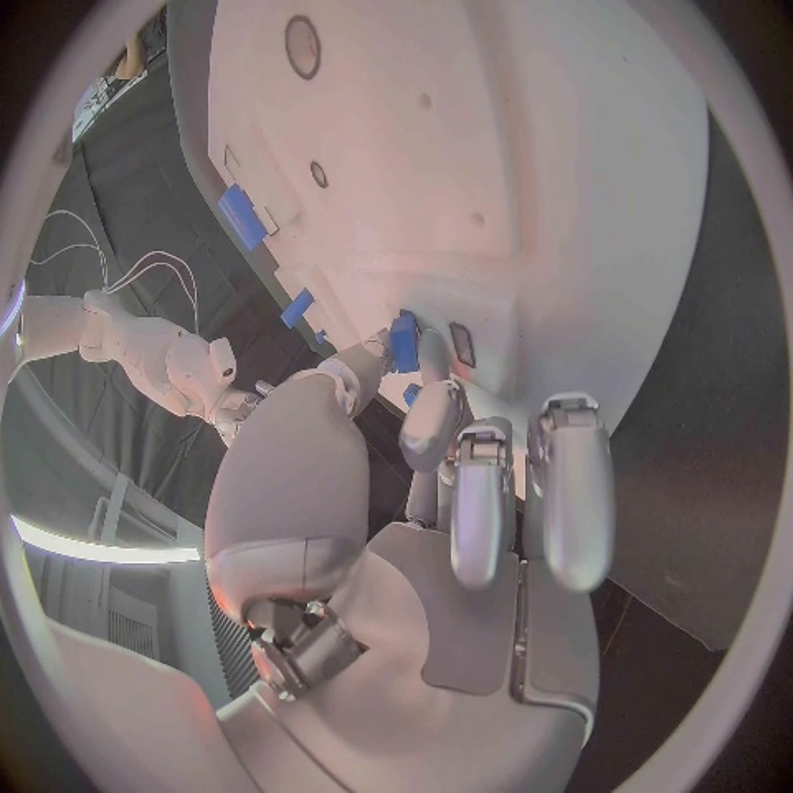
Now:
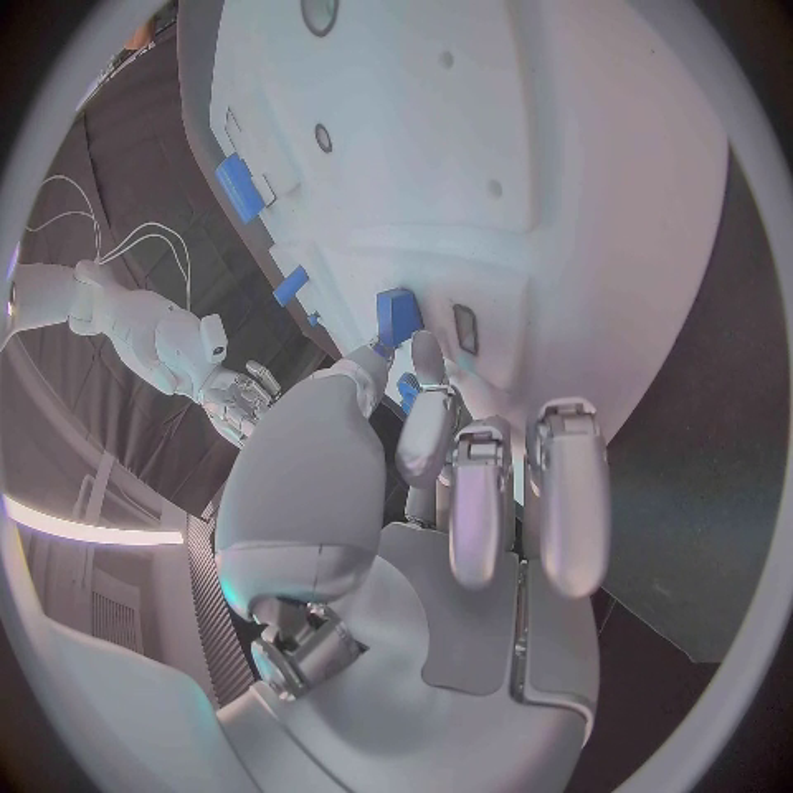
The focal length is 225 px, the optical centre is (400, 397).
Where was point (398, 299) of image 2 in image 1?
[400, 320]
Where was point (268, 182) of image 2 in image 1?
[269, 213]
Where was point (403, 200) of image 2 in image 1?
[397, 231]
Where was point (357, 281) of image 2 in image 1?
[360, 302]
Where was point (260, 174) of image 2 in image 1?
[262, 207]
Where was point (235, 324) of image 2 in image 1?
[243, 345]
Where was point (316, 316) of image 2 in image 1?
[322, 333]
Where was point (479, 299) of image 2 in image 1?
[473, 317]
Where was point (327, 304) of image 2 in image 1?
[333, 323]
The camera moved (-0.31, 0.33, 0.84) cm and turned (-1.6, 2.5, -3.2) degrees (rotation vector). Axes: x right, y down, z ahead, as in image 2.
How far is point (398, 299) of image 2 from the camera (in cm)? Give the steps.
In image 1: (400, 320)
Lens distortion: too large to triangulate
Depth ≈ 11.2 cm
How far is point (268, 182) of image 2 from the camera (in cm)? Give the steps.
In image 1: (269, 213)
Lens distortion: too large to triangulate
Depth ≈ 11.3 cm
